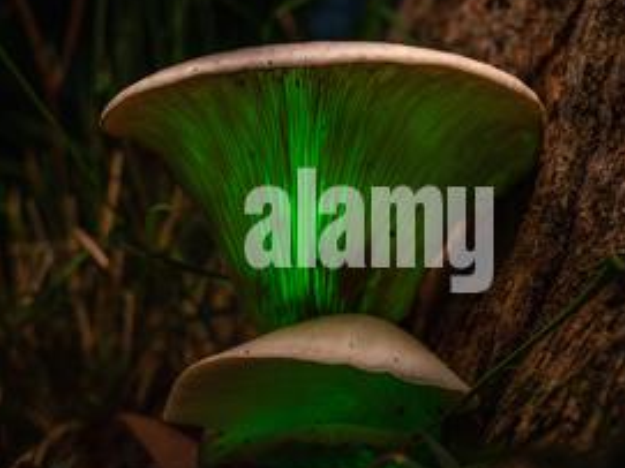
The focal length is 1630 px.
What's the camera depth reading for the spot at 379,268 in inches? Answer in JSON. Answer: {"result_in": 23.3}
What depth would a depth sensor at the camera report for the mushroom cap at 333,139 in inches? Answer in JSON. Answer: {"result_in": 22.5}
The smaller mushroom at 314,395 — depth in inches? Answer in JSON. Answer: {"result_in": 22.3}
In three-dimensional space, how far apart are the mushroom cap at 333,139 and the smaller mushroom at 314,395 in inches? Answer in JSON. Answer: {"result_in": 3.5}
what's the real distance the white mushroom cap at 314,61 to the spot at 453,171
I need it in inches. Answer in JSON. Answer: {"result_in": 3.5}
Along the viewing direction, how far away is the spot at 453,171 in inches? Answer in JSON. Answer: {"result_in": 23.2}
